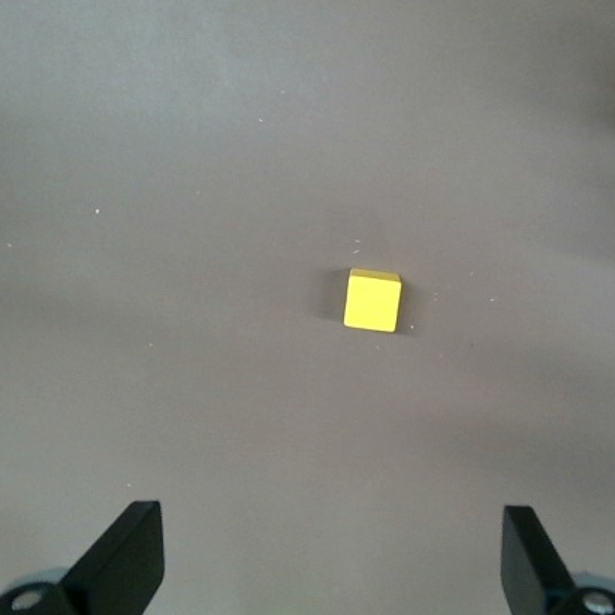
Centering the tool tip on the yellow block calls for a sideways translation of 13 mm right.
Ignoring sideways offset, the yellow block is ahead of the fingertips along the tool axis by 388 mm.
